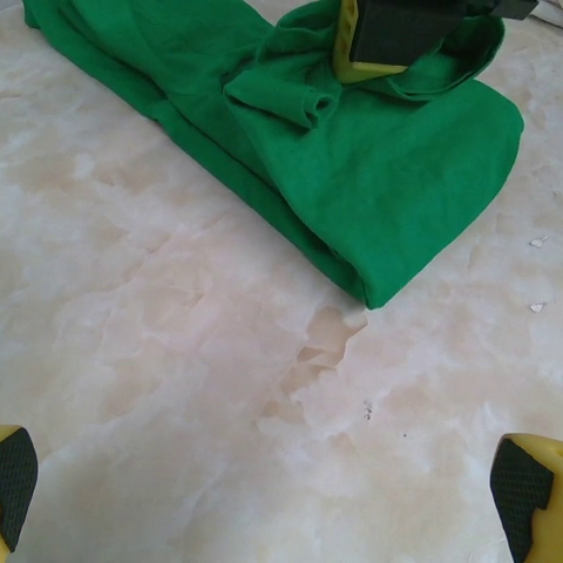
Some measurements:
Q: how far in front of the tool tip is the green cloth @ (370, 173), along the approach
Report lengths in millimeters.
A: That'd be 200 mm.
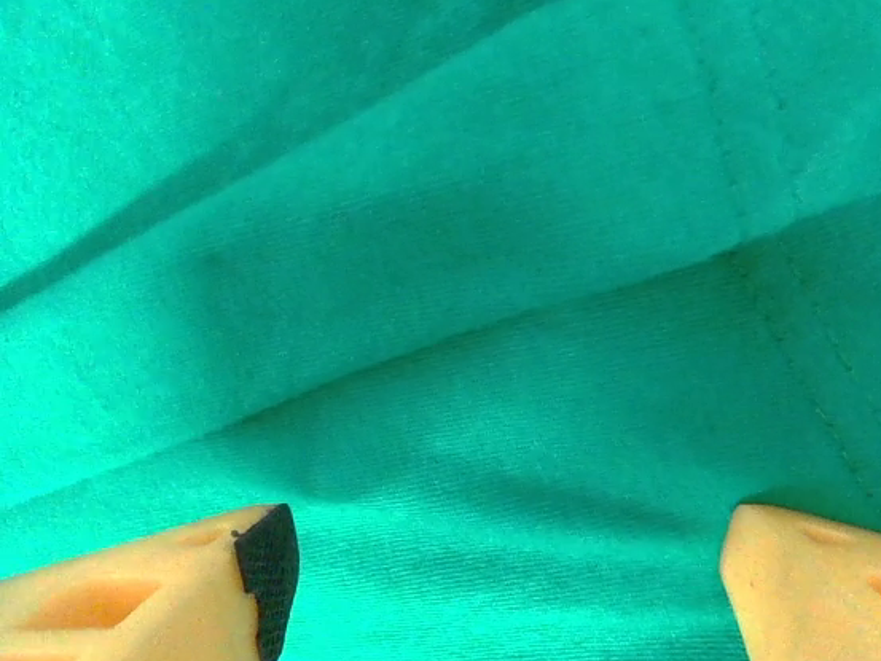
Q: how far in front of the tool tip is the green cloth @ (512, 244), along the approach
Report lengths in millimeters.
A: That'd be 12 mm.
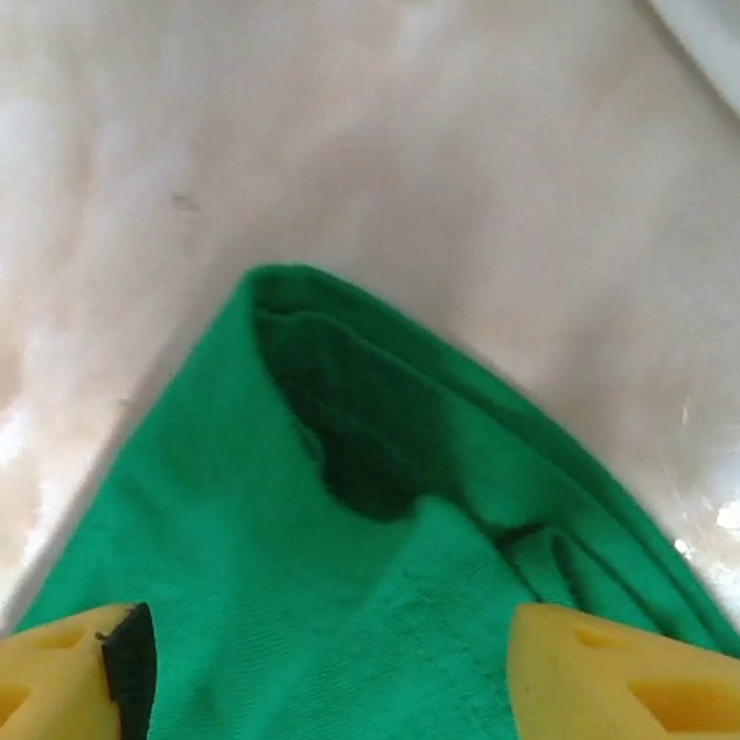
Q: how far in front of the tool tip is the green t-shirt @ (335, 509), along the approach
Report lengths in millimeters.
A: That'd be 26 mm.
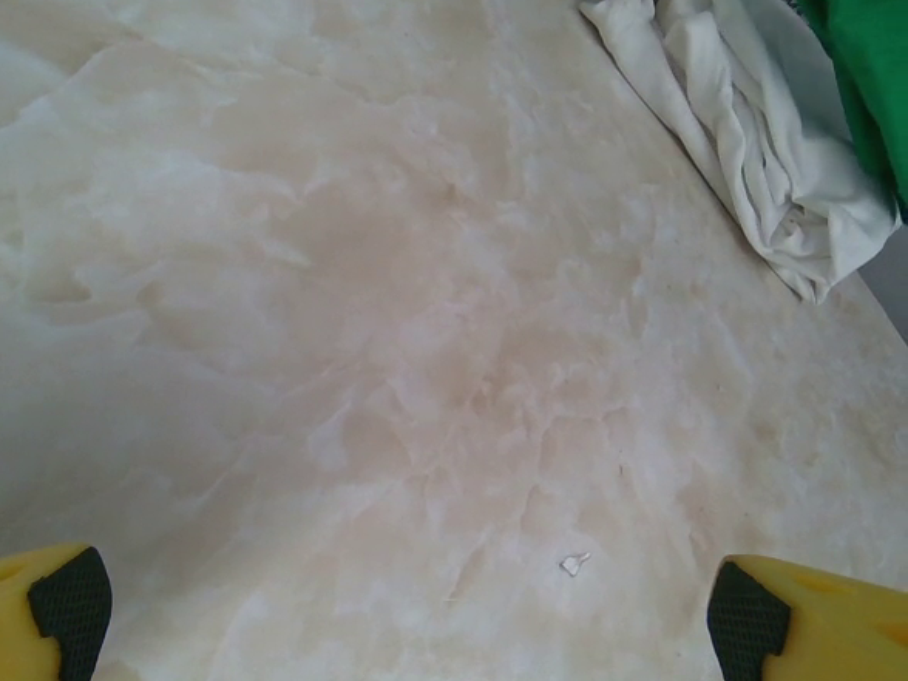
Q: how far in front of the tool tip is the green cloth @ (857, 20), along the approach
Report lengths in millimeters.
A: That'd be 298 mm.
